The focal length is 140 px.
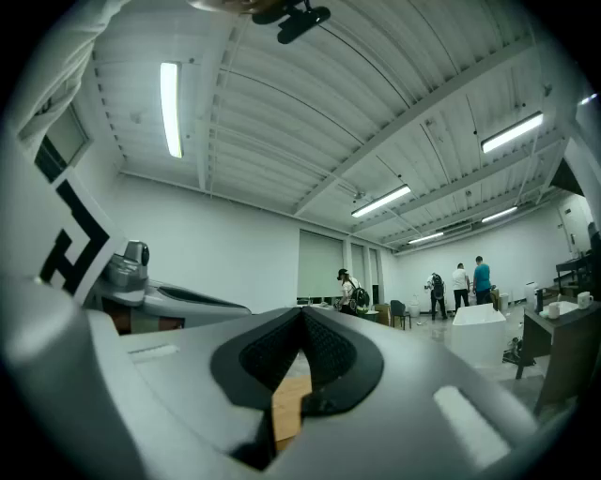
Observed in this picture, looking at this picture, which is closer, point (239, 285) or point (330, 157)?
point (330, 157)

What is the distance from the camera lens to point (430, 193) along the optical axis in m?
2.133

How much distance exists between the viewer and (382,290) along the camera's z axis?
4058 millimetres

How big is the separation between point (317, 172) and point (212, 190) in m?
1.935

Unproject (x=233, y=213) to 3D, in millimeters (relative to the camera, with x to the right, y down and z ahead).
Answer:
(-1349, -465, 2586)

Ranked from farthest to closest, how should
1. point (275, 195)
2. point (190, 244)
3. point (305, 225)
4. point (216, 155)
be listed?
point (305, 225)
point (275, 195)
point (190, 244)
point (216, 155)

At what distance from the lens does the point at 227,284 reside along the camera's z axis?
2.167m

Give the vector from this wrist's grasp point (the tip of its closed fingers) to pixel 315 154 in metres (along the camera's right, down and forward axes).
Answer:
(0.179, -1.193, 1.672)

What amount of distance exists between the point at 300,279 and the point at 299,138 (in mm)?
2626

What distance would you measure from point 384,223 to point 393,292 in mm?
2573

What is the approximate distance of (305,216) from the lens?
3.202 metres

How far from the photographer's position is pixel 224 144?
160.6 centimetres

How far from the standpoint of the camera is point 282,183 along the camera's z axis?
2.375 meters

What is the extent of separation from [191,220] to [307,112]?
2.466 m

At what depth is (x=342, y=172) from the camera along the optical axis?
185.0cm

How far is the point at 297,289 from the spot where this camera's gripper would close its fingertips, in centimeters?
284.2

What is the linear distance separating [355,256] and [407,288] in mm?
2243

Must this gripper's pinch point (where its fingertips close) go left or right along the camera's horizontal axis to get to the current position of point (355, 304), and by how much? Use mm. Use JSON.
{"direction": "right", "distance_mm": 821}

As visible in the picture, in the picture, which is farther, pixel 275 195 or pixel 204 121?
pixel 275 195

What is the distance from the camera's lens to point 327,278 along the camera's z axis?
3.409 metres

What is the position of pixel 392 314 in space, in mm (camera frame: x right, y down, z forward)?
(2229, 1936, 2927)

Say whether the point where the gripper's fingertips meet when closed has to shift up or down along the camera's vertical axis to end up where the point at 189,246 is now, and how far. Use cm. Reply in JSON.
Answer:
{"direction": "down", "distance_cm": 10.0}

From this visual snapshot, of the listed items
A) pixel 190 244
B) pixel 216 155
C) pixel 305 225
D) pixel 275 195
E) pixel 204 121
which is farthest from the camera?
pixel 305 225

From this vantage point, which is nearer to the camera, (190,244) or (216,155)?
(216,155)

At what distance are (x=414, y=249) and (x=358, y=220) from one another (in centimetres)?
241.5

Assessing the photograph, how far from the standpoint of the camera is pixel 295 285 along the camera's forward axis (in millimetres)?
2770

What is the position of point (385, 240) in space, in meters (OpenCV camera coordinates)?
(2.700, 0.112, 4.229)
